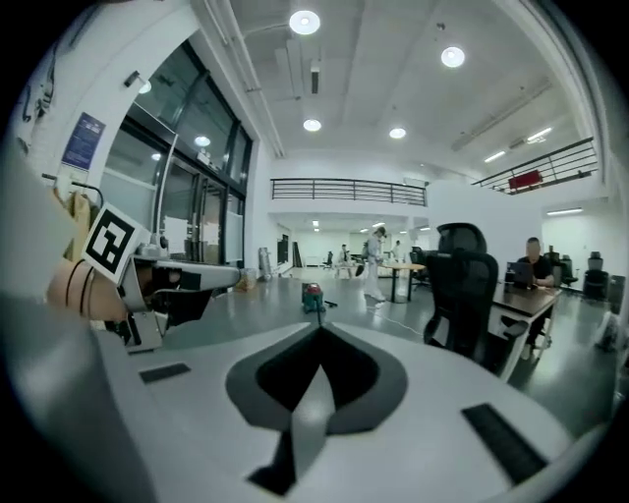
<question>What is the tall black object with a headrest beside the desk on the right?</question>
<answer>It is an office chair.</answer>
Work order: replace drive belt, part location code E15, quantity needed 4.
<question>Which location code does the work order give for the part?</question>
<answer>E15</answer>
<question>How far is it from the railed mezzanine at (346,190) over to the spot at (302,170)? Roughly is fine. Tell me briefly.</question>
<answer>Somewhere around 6 feet.</answer>
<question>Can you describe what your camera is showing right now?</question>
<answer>A fisheye view of a bright, high-ceilinged white workspace with tall dark-framed windows on the left, a railed upper level, a person seated at a desk on the right, and others further back.</answer>
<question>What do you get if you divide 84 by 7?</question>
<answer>12</answer>
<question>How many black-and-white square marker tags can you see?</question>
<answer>One</answer>
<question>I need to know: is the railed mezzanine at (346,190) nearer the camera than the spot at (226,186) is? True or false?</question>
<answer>false</answer>
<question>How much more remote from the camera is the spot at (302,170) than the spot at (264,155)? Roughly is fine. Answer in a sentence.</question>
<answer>It's 3 feet farther away.</answer>
